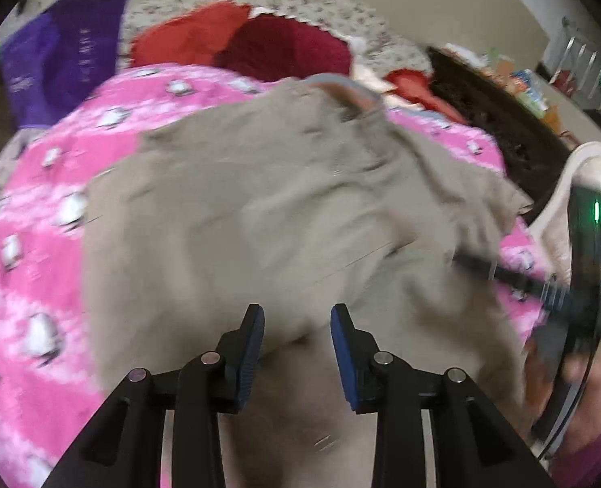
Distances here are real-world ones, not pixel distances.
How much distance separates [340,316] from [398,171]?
0.863 feet

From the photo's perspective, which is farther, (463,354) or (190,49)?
(190,49)

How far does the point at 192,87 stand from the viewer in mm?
281

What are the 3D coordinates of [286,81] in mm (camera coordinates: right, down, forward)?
(-19, -222, 287)

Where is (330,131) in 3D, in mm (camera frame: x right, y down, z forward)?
(36, -136, 278)

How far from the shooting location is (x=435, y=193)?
32.1cm

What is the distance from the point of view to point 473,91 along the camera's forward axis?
735 millimetres

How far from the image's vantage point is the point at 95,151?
0.206 m

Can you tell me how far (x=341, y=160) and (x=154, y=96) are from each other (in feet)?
0.879

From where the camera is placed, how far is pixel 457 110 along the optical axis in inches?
33.42

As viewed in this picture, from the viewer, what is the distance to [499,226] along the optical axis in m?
0.377

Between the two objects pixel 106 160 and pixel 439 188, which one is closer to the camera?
pixel 106 160

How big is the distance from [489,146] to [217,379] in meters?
0.839

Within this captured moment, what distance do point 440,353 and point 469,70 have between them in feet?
3.932

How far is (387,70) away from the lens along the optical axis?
2.494 ft

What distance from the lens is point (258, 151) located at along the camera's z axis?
0.813 feet

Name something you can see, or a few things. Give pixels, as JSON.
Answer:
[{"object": "pink penguin-print blanket", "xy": [35, 259]}, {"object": "floral sheet", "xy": [298, 0]}, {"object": "purple bag", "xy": [64, 57]}, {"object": "large tan jacket", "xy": [257, 202]}, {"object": "cream garment", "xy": [589, 170]}, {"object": "dark brown fuzzy cloth", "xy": [500, 117]}]

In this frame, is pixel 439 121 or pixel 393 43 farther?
pixel 393 43
